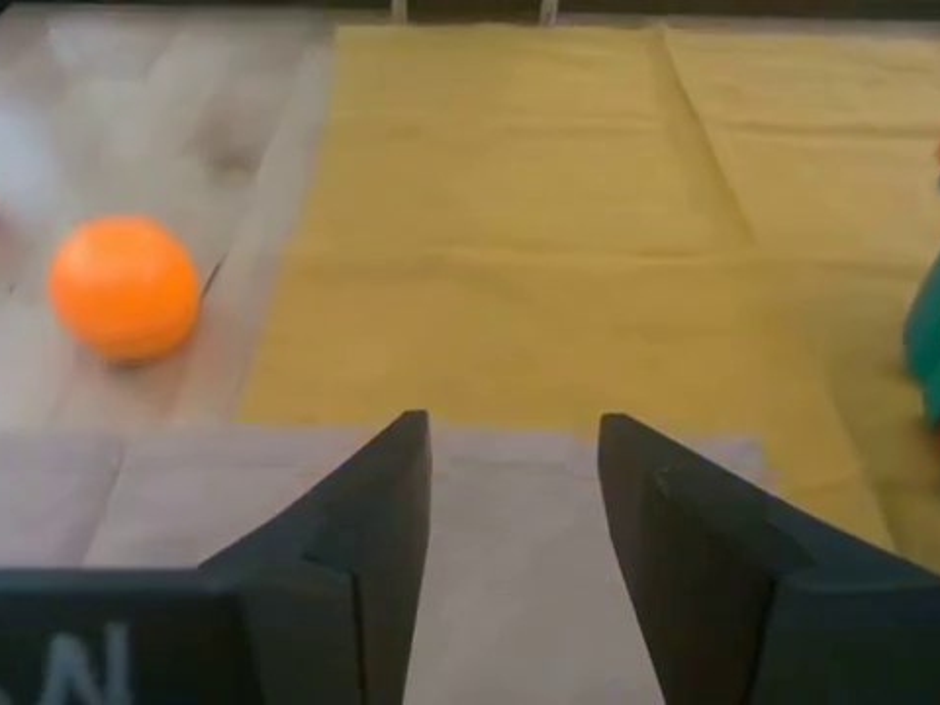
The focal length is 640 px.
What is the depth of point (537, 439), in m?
0.231
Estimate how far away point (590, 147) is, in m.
0.349
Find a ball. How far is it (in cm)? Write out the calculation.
Position in the image: (124, 300)
Edge pixels: (70, 234), (179, 342)
Apparent size = √((179 - 70)² + (342 - 234)²) = 153 px
Real size ≈ 5.4 cm
Distance = focal length · real size / apparent size = 640 · 5.4 / 153 = 22.6 cm
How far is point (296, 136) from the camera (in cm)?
35.6
